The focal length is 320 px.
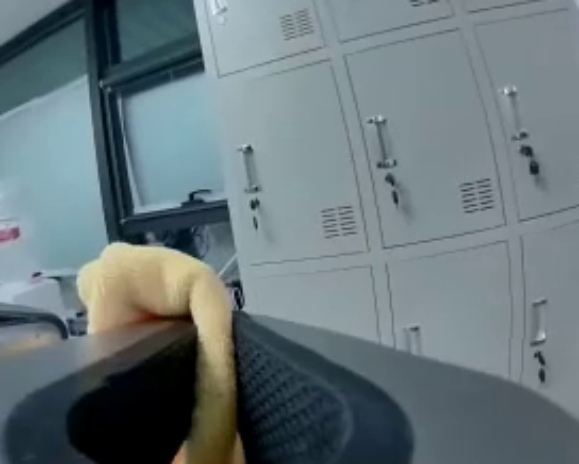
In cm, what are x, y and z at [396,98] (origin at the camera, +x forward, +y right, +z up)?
(66.1, 24.2, 27.5)

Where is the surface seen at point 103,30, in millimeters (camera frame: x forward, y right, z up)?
(1539, -1157, 1256)

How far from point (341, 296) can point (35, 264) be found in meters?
1.49

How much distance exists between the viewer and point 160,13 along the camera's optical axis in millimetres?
1542

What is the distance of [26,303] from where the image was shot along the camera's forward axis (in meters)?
1.22

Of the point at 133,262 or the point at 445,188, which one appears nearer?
the point at 133,262

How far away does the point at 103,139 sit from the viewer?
1.57 m

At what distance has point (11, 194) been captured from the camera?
119.4 cm

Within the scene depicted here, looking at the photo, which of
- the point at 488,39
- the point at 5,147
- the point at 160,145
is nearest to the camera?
the point at 488,39

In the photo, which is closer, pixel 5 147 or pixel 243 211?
pixel 243 211

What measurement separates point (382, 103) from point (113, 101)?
161.7 centimetres

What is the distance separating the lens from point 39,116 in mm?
1727

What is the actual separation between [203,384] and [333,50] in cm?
72.9

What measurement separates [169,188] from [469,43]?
1525 millimetres

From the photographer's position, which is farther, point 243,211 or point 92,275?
point 243,211

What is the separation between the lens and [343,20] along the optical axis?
640 mm

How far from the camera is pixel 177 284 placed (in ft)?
0.33

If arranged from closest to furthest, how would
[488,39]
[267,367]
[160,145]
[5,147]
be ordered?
[267,367] < [488,39] < [160,145] < [5,147]

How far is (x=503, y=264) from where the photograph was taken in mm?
693

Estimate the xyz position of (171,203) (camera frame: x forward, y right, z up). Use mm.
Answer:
(1697, -647, 144)

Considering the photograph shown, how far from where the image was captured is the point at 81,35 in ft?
5.31

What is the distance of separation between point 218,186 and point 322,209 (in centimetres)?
101.8

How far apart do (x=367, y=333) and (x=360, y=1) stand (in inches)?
29.90
